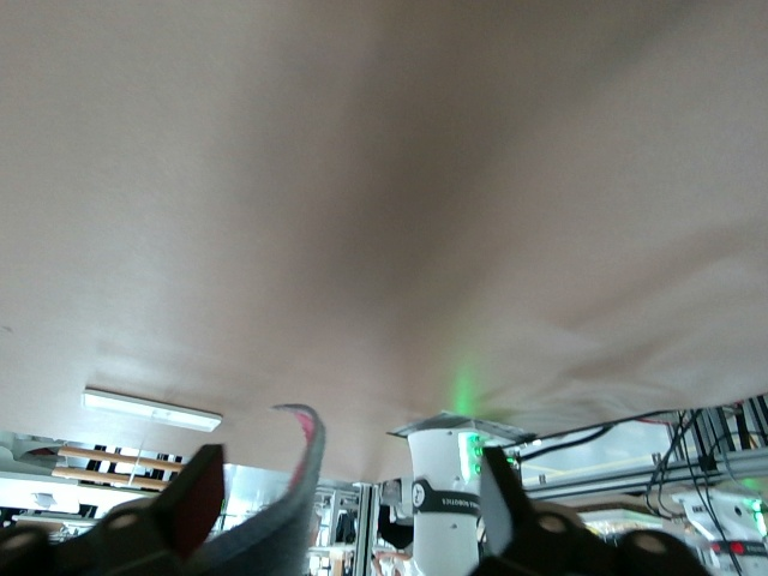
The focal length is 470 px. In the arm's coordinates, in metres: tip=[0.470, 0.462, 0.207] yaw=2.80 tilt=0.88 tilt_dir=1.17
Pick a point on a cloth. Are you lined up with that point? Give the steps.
Cloth: at (295, 486)
Spot straight below the gripper: (389, 96)
Offset right in the picture ≈ -0.021 m
Offset up in the picture ≈ -0.007 m
Picture right, in the arm's axes = (cos(yaw), sin(yaw)) = (cos(2.80), sin(2.80)) = (-0.942, 0.335)
Picture up, in the arm's axes = (-sin(yaw), cos(yaw)) = (-0.335, -0.942)
Move = offset right × picture right + offset up × picture up = -0.021 × (-0.942, 0.335) + (-0.007) × (-0.335, -0.942) = (0.022, 0.000) m
Target = tip + move = (0.470, 0.462) + (0.022, 0.000) = (0.492, 0.462) m
Length of the move = √(0.022² + 0.000²) = 0.022 m
Lined up (within 0.02 m)? 0.022 ≥ 0.02, so no
